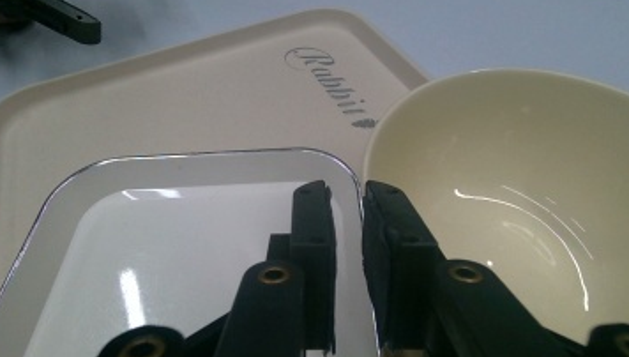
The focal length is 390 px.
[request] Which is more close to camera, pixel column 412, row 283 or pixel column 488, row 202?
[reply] Pixel column 412, row 283, by the look of it.
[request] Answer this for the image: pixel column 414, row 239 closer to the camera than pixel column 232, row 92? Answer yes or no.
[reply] yes
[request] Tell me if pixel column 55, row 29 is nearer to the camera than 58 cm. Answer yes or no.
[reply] yes
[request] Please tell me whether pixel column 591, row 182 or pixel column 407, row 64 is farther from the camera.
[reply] That's pixel column 407, row 64.
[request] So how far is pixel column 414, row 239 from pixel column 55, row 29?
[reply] It's about 28.7 cm.
